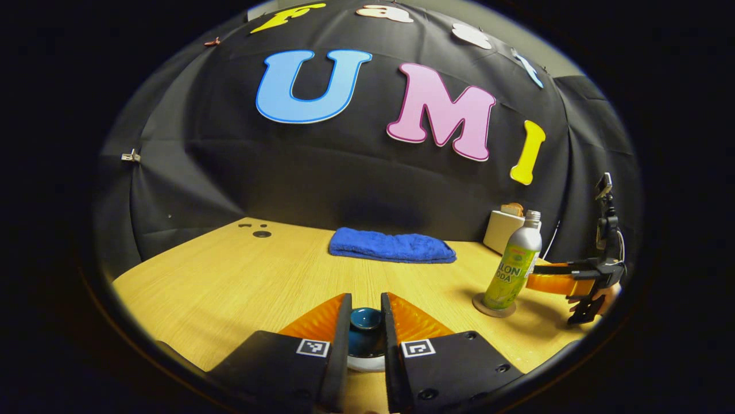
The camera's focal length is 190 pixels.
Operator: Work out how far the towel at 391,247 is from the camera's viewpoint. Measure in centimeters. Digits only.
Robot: 47.3
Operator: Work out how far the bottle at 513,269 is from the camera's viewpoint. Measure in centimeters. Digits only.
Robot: 20.3
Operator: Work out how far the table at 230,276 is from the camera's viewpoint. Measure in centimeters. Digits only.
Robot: 22.7
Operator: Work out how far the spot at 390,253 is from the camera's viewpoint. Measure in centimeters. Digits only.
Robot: 43.0
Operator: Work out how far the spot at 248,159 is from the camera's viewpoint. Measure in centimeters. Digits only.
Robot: 47.8
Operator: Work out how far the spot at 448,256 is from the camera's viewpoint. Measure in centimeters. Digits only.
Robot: 44.2
